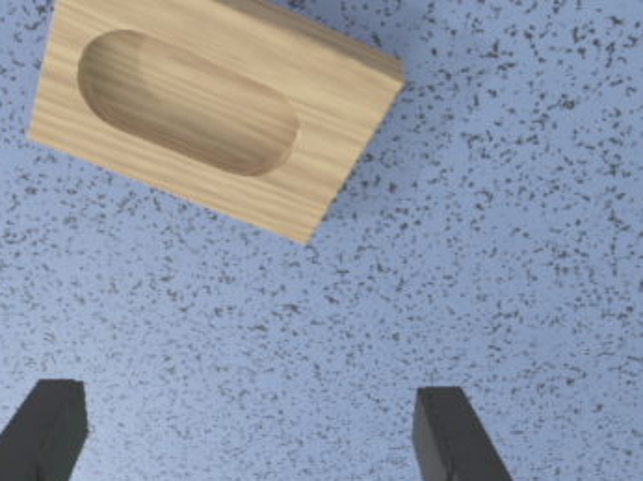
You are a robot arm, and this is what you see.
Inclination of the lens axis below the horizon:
50 degrees
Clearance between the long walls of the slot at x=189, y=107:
1.0 in
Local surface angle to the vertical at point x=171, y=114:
90 degrees
